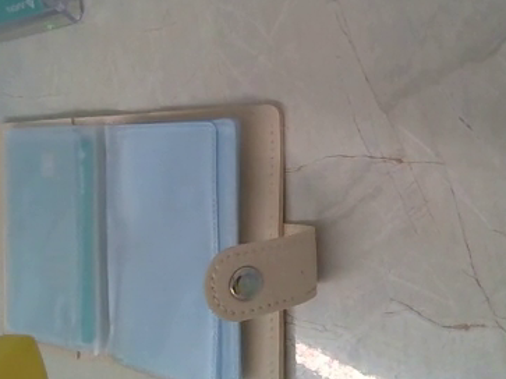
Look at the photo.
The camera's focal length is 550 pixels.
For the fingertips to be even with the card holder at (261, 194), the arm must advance 3.9 in.
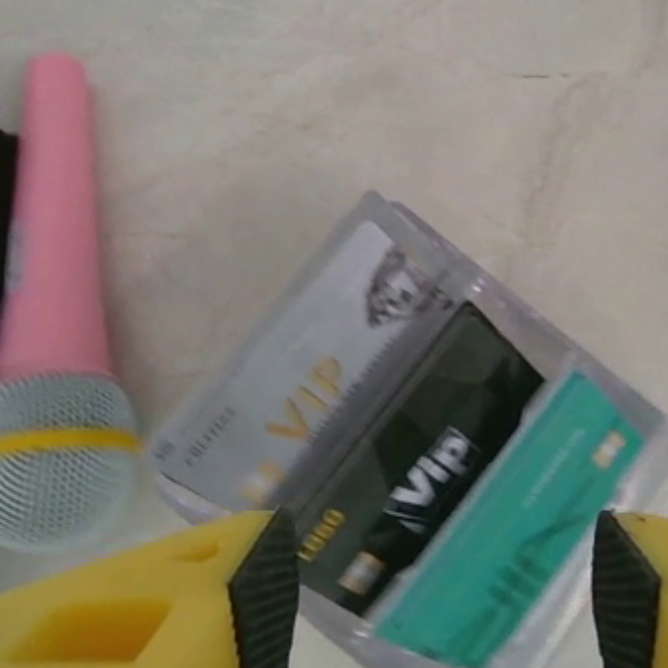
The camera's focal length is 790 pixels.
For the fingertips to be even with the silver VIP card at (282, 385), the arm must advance 4.3 in.
